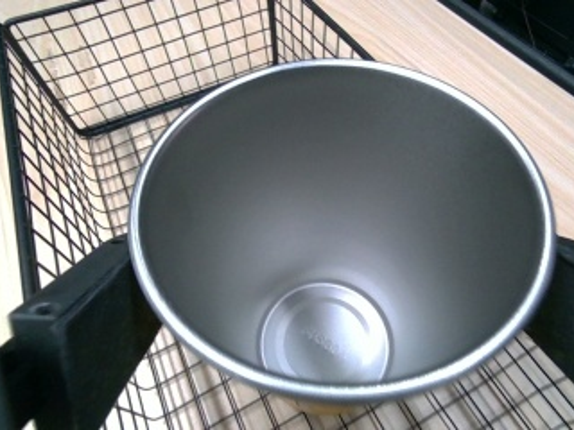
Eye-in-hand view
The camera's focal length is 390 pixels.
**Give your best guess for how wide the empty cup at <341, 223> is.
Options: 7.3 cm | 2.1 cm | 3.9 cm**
7.3 cm

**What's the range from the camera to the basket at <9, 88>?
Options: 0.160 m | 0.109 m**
0.160 m

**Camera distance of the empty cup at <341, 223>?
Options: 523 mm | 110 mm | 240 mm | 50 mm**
110 mm

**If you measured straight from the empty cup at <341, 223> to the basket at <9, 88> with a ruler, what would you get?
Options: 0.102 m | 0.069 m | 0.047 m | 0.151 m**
0.151 m

